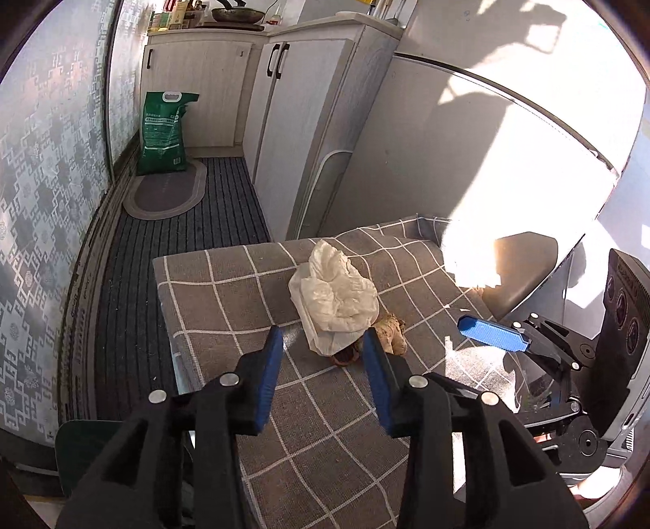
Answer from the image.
* **camera depth of the oval mat at pixel (167, 195):** 0.876 m
* **camera depth of the crumpled white tissue at pixel (335, 295):** 0.172 m
* **camera depth of the white refrigerator at pixel (467, 163):** 0.249 m
* **camera depth of the ginger at pixel (392, 330):** 0.175 m
* **camera depth of point (242, 440):** 0.094 m
* **camera depth of the green sack at pixel (165, 132):** 0.862 m
* **more distant of the brown checked cloth at pixel (228, 293) / point (435, 312):** point (435, 312)
